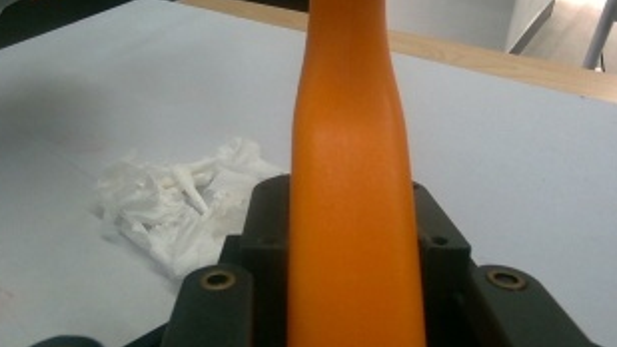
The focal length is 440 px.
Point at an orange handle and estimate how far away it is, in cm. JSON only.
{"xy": [358, 344], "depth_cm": 6.7}
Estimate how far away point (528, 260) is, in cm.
23.8
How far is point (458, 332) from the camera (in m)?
0.08
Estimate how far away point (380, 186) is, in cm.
7.8
